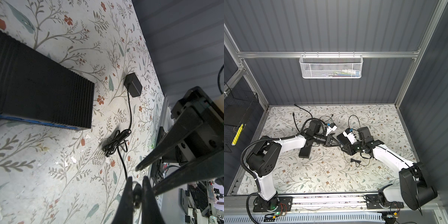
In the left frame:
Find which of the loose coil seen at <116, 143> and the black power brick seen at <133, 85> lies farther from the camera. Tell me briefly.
The black power brick is the farther one.
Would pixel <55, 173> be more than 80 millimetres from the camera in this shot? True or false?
True
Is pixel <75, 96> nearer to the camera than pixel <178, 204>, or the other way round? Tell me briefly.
Pretty sure it's pixel <75, 96>.
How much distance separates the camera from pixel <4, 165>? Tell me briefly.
It's roughly 138 millimetres from the lens.
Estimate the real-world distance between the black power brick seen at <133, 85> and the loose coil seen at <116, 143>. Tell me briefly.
About 142 millimetres apart.
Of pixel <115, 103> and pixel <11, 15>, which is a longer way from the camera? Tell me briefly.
The more distant is pixel <115, 103>.
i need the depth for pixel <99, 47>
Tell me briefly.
It's 265 millimetres away.
